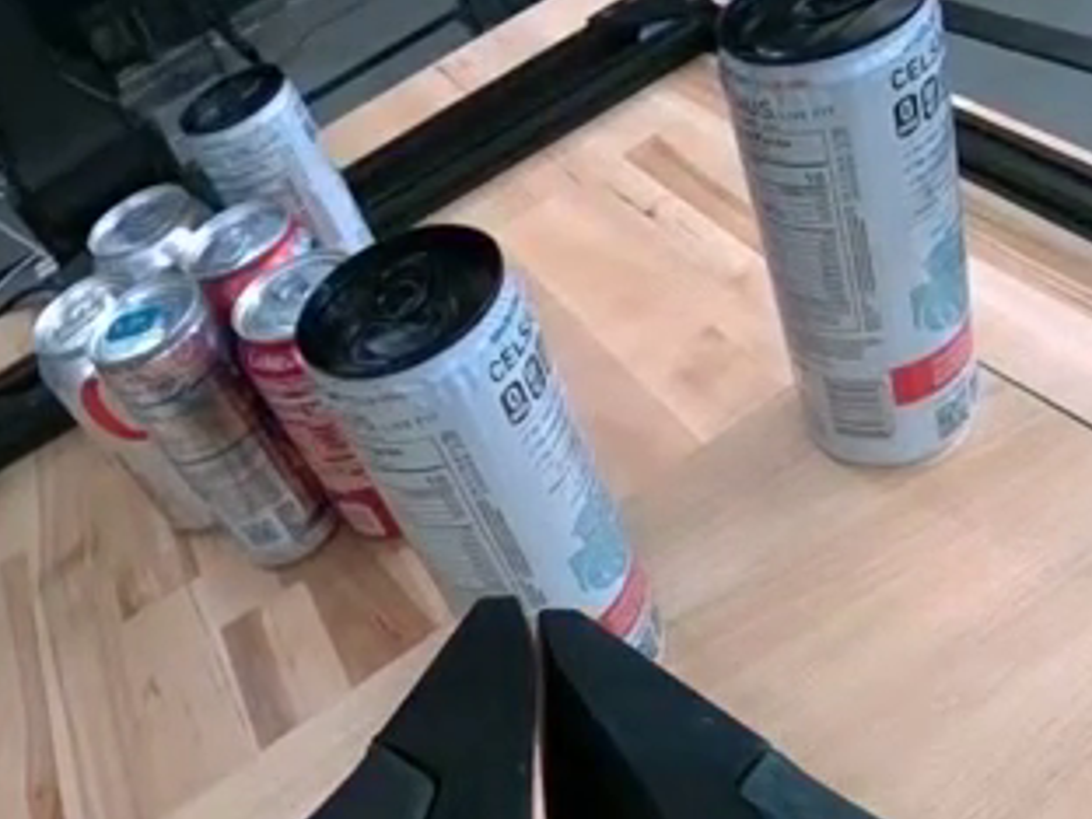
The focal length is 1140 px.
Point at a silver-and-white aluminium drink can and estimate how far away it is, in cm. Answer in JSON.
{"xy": [834, 50], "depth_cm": 28.2}
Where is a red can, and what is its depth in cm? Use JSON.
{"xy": [267, 309], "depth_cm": 45.0}
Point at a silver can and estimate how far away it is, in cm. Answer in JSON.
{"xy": [82, 309], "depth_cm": 50.9}
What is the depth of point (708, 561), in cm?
38.6
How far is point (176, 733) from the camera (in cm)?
48.3
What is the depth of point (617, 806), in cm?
7.4
